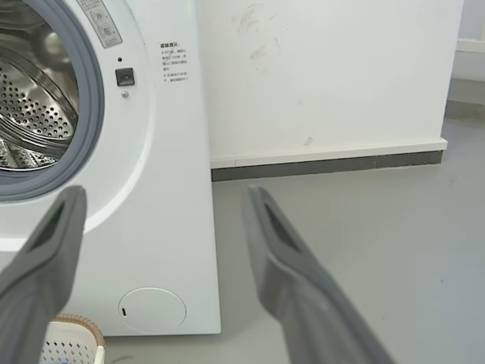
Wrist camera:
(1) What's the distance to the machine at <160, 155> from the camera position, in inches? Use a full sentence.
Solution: Looking through the camera, the machine at <160, 155> is about 20 inches away.
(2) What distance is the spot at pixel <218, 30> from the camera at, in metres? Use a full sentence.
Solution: The range from the camera to the spot at pixel <218, 30> is 1.02 metres.
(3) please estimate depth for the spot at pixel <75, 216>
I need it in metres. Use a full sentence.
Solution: The spot at pixel <75, 216> appears at a camera distance of 0.10 metres.
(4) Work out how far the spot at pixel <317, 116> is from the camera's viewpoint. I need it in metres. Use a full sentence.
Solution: Relative to the camera, the spot at pixel <317, 116> sits at a depth of 1.16 metres.
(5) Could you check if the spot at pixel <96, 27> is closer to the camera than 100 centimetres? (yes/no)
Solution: Yes
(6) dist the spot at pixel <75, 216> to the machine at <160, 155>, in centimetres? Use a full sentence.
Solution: The actual distance between the spot at pixel <75, 216> and the machine at <160, 155> is close to 43 centimetres.
